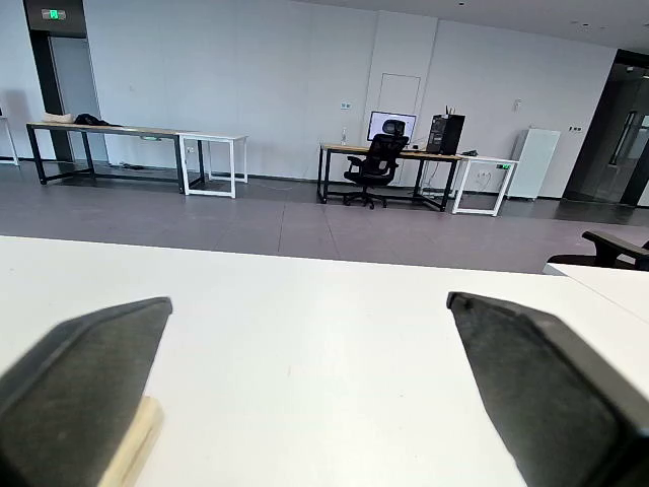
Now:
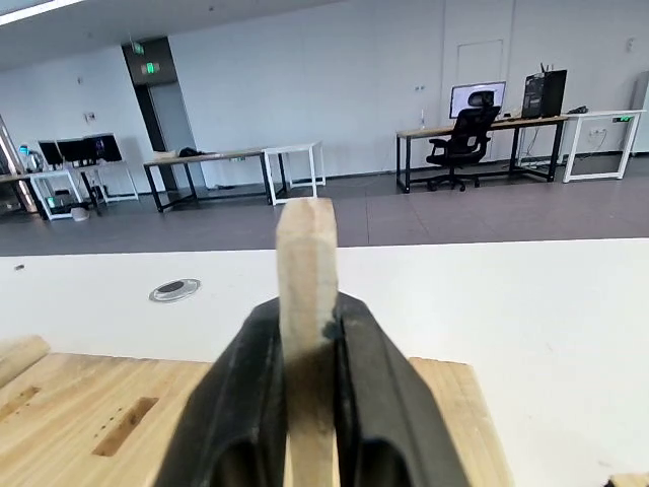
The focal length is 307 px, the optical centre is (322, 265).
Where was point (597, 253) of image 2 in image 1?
[391, 287]
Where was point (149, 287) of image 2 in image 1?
out of view
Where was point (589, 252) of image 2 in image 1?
[386, 285]
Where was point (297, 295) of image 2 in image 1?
moved
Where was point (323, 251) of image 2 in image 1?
moved
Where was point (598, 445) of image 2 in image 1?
out of view
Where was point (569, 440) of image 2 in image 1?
out of view
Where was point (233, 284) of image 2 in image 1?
out of view
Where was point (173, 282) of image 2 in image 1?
out of view
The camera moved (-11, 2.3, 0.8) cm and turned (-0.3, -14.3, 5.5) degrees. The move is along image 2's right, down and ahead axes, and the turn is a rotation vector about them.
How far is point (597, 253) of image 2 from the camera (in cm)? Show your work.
Same point in image 1: (391, 287)
Lens distortion: small
With the camera's turn undone = (391, 287) rotated by (0.3, 14.3, -5.5) degrees = (480, 276)
Parallax in x = 480 - 597 = -117 px
Pixels from centre = 480 - 322 = 158 px
Depth = (focal length * move right - pixels from centre * move ahead) / parallax = (307 * (-11) - 158 * 0.8) / (-117) = (-3377 - 126.4) / (-117) = -3503.4 / (-117) = 29.9 cm
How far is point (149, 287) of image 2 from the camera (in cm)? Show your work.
Same point in image 1: out of view, so can't triangulate
Depth ~ 36.3 cm
